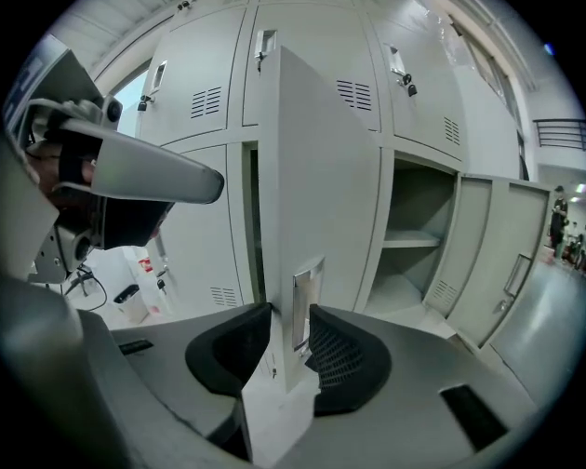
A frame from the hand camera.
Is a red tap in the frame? Nope.
